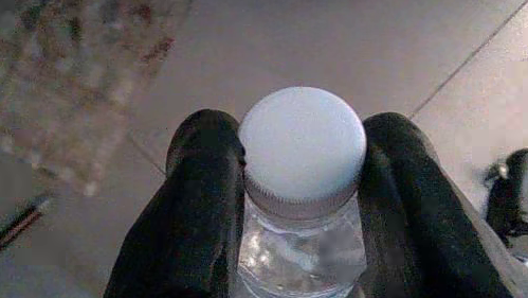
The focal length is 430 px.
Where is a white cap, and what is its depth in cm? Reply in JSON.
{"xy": [303, 136], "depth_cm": 9.1}
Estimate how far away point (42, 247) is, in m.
0.660
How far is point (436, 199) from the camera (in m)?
0.066
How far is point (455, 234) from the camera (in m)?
0.060
